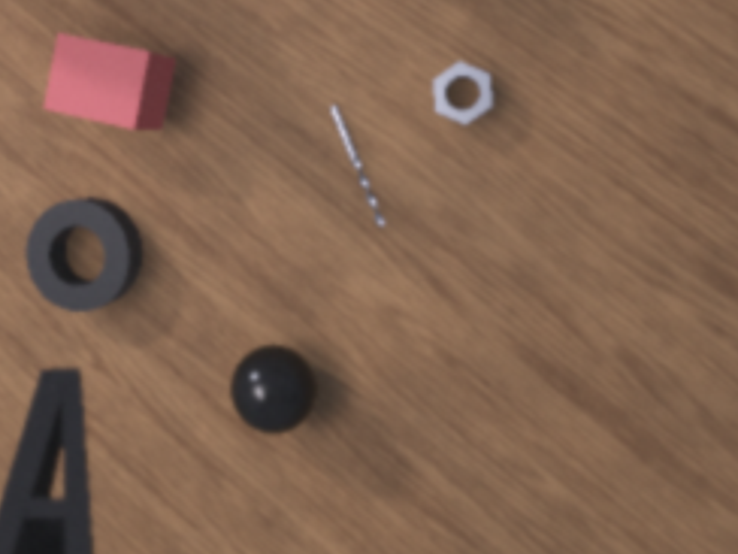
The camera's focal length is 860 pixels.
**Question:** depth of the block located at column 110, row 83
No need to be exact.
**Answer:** 400 millimetres.

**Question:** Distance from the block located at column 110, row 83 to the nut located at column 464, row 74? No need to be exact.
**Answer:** 170 millimetres.

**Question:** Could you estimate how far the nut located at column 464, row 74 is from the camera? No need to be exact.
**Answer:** 402 millimetres.

